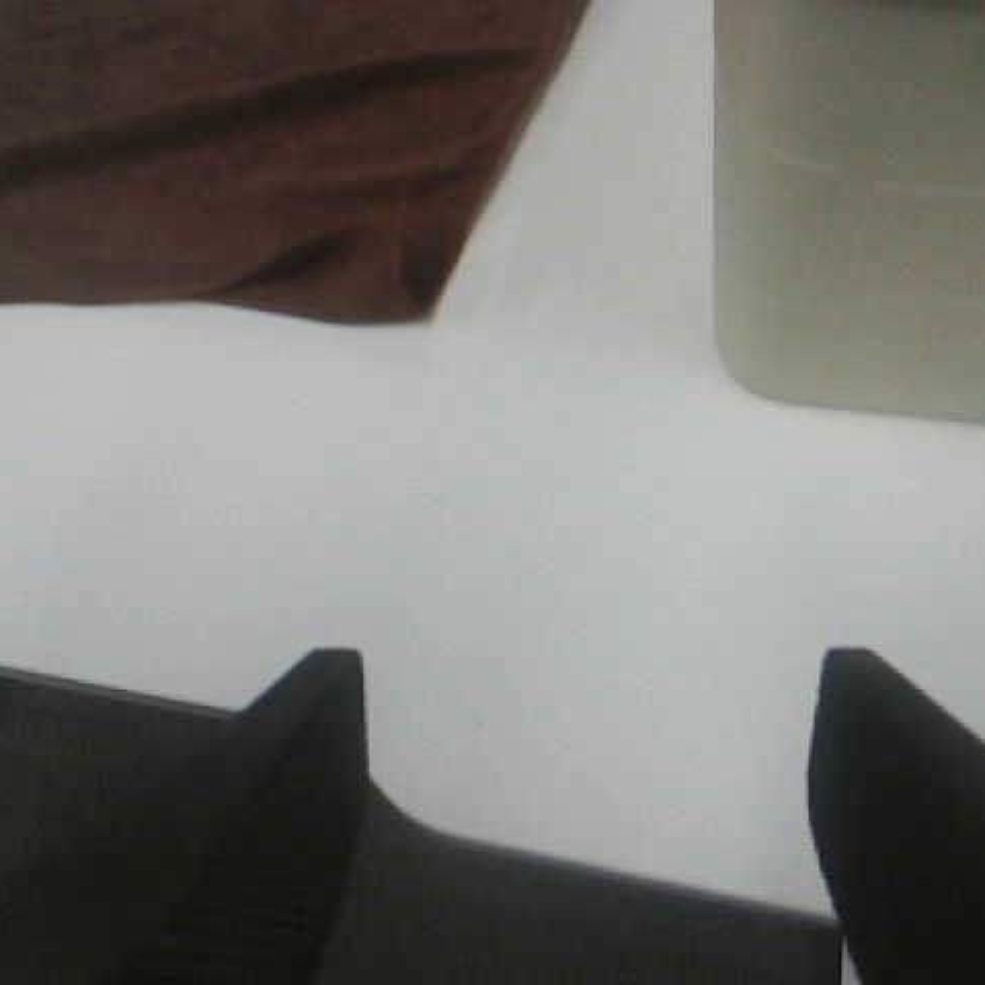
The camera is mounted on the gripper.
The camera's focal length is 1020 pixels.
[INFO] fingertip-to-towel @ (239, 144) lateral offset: left: 6.0 inches
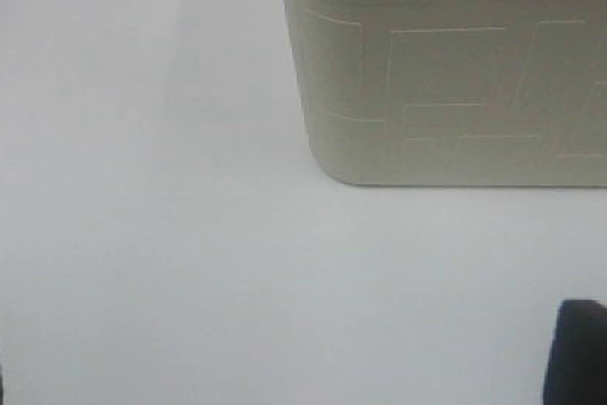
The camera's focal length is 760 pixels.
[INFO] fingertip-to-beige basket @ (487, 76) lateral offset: right: 3.1 inches
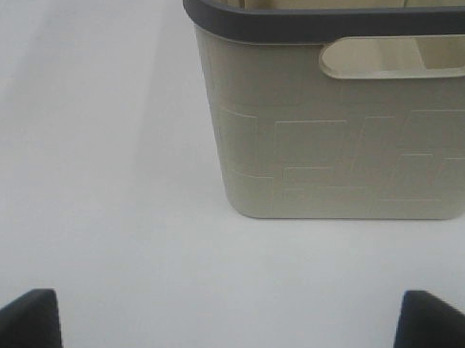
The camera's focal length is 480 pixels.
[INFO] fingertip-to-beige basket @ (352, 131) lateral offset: right: 2.8 inches
